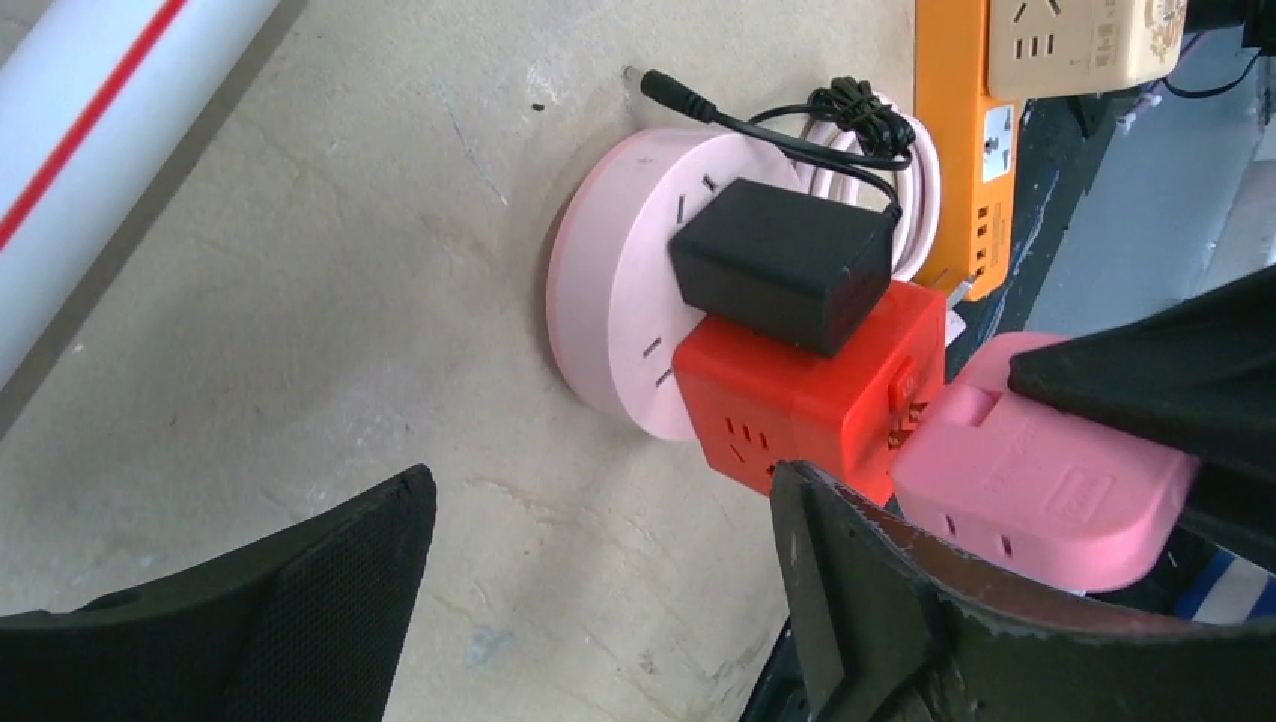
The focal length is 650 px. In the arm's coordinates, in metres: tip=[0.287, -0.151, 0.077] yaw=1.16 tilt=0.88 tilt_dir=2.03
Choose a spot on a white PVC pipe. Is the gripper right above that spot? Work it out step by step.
White PVC pipe: at (82, 157)
Going straight down, the gripper lands at: (485, 406)
Offset right in the image ≈ -0.087 m
Offset up in the image ≈ 0.066 m
Image right, in the arm's axes = (cos(yaw), sin(yaw)) = (cos(1.16), sin(1.16)) = (0.399, 0.917)
Image up, in the arm's axes = (-sin(yaw), cos(yaw)) = (-0.917, 0.399)
Move = offset right × image right + offset up × image up = -0.087 × (0.399, 0.917) + 0.066 × (-0.917, 0.399) = (-0.095, -0.053) m
Target = tip + move = (0.287, -0.151) + (-0.095, -0.053) = (0.192, -0.204) m
Distance to move = √((-0.095)² + (-0.053)²) = 0.109 m
Lined up (within 0.02 m)? 0.109 ≥ 0.02, so no
